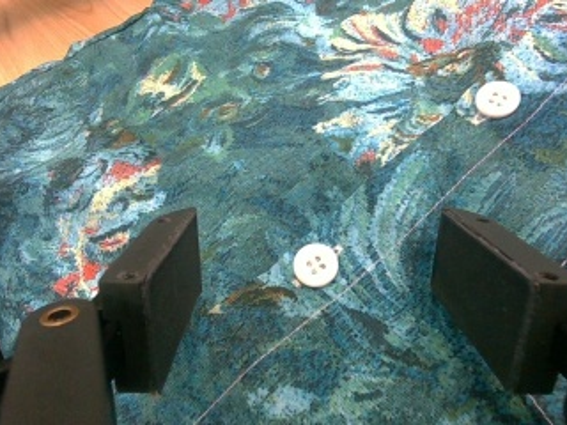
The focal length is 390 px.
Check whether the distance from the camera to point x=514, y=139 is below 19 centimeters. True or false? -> true
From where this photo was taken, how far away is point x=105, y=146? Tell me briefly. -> Depth: 15.8 centimeters.
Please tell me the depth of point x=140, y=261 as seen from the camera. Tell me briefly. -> The depth is 7.2 centimeters.
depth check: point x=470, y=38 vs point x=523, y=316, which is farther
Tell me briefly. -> Point x=470, y=38, it's more distant.
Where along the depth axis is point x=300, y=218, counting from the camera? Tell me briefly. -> Point x=300, y=218 sits about 11.9 centimeters away.
